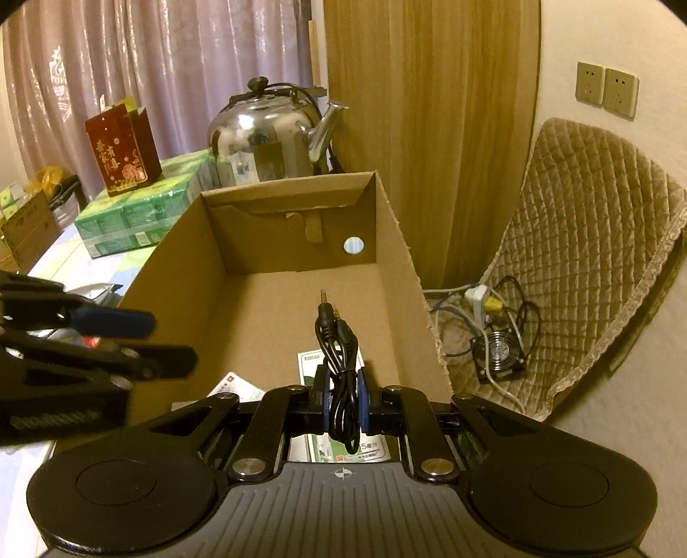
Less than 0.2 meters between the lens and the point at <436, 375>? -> Yes
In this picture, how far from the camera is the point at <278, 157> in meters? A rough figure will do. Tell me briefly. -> Depth: 0.49 meters.
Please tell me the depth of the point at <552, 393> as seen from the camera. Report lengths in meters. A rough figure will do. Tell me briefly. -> Estimated at 0.50 meters.
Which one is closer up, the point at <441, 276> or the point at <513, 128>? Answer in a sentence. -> I'd say the point at <513, 128>.
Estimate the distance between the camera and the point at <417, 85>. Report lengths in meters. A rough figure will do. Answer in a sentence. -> It's roughly 0.54 meters from the lens.
